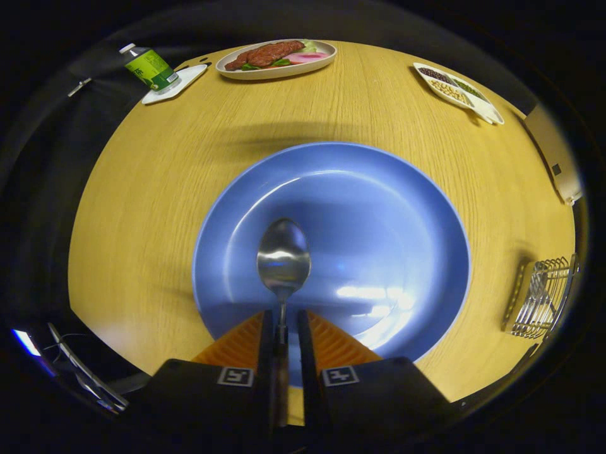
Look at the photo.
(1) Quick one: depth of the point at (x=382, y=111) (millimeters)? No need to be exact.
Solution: It's about 194 mm away.
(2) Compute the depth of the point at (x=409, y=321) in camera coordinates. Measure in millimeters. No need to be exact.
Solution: Around 135 mm.
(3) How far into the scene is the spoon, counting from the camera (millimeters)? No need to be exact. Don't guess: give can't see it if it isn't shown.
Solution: Estimated at 149 mm.
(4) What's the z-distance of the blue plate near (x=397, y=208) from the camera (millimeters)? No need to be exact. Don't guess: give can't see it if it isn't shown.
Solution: I'd say 159 mm.
